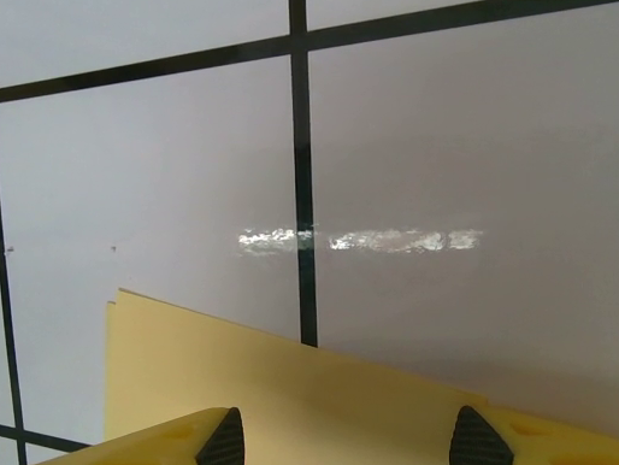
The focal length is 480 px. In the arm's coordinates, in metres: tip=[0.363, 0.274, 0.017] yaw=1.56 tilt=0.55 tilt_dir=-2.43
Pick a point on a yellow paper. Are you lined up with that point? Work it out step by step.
Yellow paper: pixel (347, 436)
Going straight down, the gripper lands at: (366, 416)
Gap right in the image ~ -0.005 m
Gap up in the image ~ -0.005 m
Image right, in the arm's axes = (cos(yaw), sin(yaw)) = (cos(1.56), sin(1.56)) = (0.011, 1.000)
Image up, in the arm's axes = (-sin(yaw), cos(yaw)) = (-1.000, 0.011)
Move = gap right * image right + gap up * image up = -0.005 * (0.011, 1.000) + (-0.005) * (-1.000, 0.011) = (0.005, -0.005) m
Target = tip + move = (0.363, 0.274) + (0.005, -0.005) = (0.368, 0.269) m
Distance to move = sqrt(0.005**2 + (-0.005)**2) = 0.007 m
Lined up (within 0.02 m)? 0.007 < 0.02, so yes
